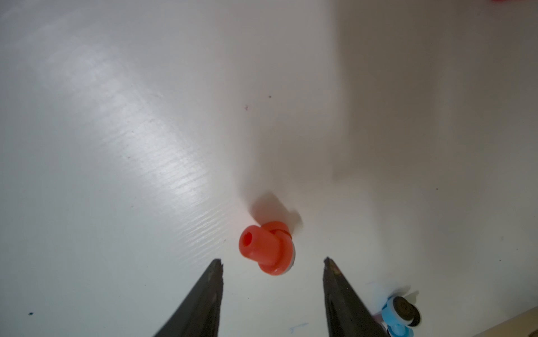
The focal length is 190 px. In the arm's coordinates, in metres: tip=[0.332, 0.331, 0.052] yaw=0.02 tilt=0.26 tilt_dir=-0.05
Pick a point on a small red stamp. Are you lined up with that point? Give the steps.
Small red stamp: pixel (266, 247)
Where the gripper would land: (265, 239)
Gap right in the image ≈ 0.000 m
Gap up in the image ≈ -0.004 m
Image right, in the arm's axes = (cos(yaw), sin(yaw)) = (cos(0.02), sin(0.02)) = (1.000, 0.020)
Image up, in the arm's axes = (-sin(yaw), cos(yaw)) = (-0.020, 1.000)
Move = gap right * image right + gap up * image up = 0.000 * (1.000, 0.020) + (-0.004) * (-0.020, 1.000) = (0.000, -0.004) m
Target = tip + move = (0.332, 0.331) + (0.000, -0.004) = (0.332, 0.327) m
Distance to move = sqrt(0.000^2 + (-0.004)^2) = 0.004 m
Lined up (within 0.02 m)? 0.004 < 0.02, so yes
